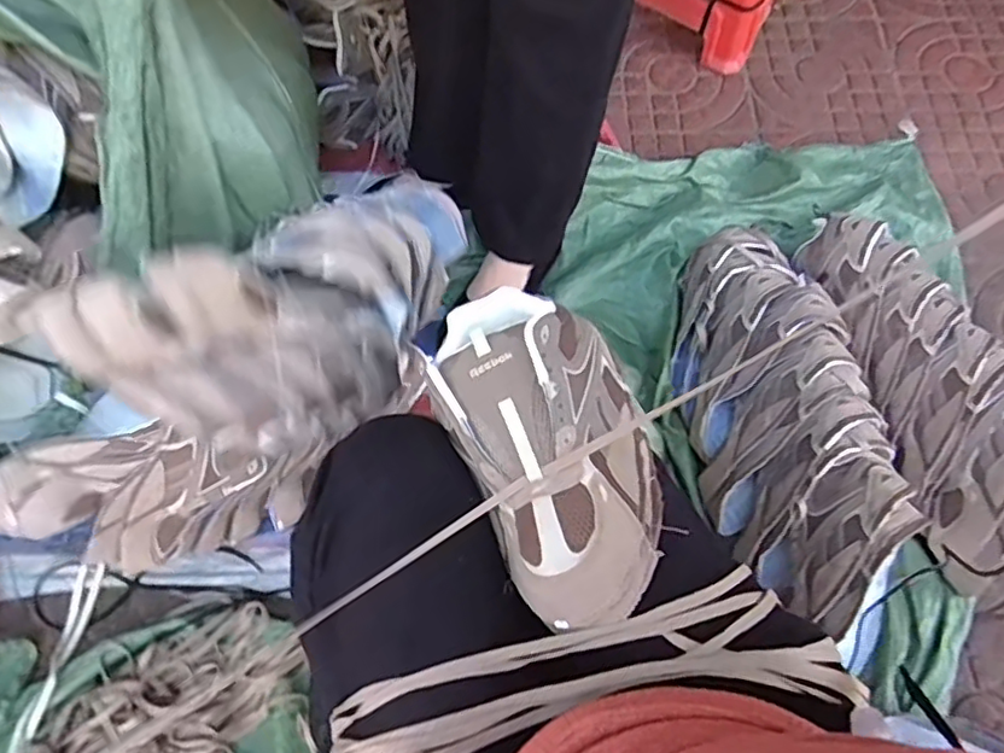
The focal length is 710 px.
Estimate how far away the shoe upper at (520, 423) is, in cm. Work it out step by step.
Endpoints: (483, 298), (630, 613)
True size ≈ 25.8 cm
Size in pixels = √((630 − 483)² + (613 − 298)²) = 348 px
Depth = focal length × true size ÷ size in pixels = 710 × 25.8 ÷ 348 = 52.6 cm
